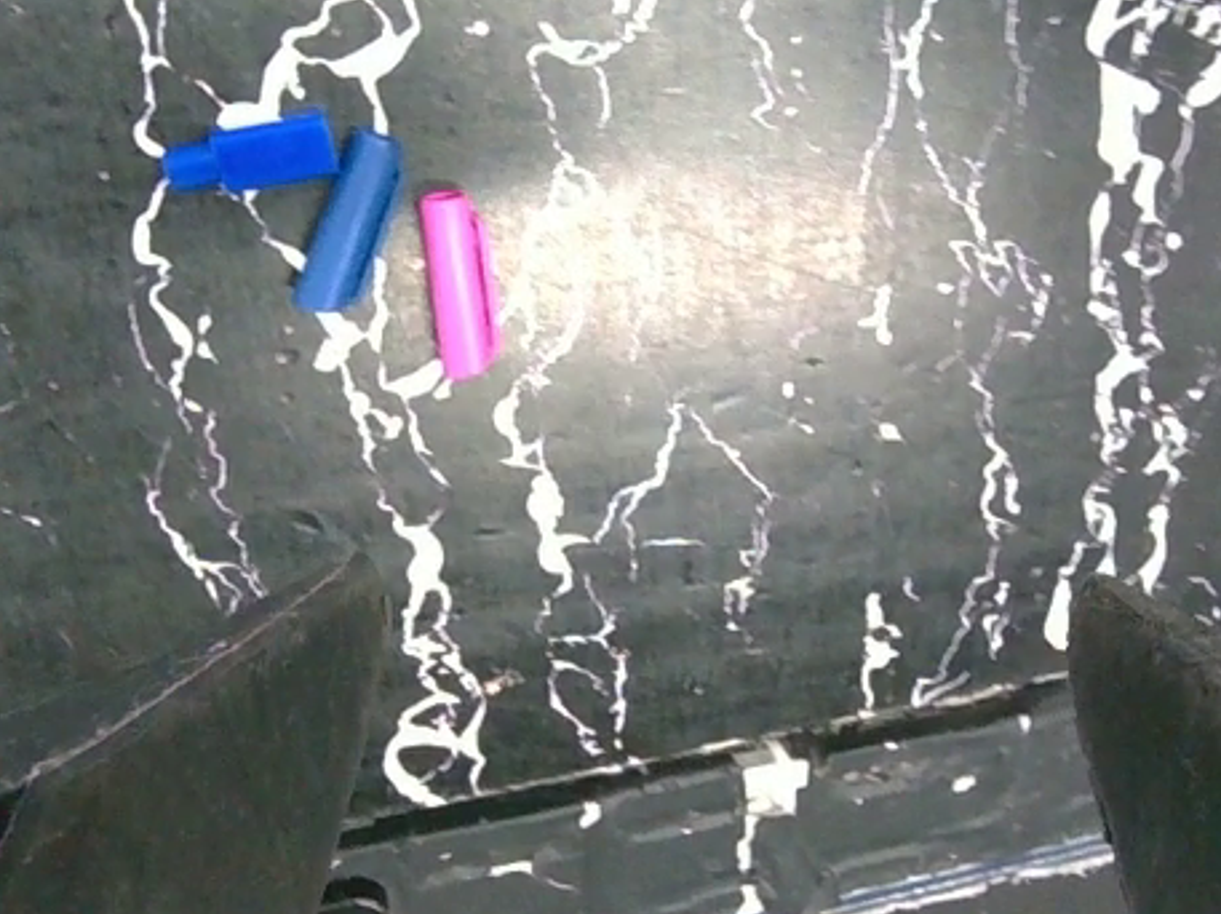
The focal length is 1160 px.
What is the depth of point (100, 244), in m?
0.25
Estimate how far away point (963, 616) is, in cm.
36.0
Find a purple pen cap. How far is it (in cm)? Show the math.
Position in the image: (460, 279)
Edges: (449, 191), (474, 374)
Span in pixels = √((474 − 449)² + (374 − 191)²) = 185 px
True span ≈ 4.2 cm
Distance = focal length × true span / span in pixels = 1160 × 4.2 / 185 = 26.3 cm
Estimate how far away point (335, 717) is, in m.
0.13
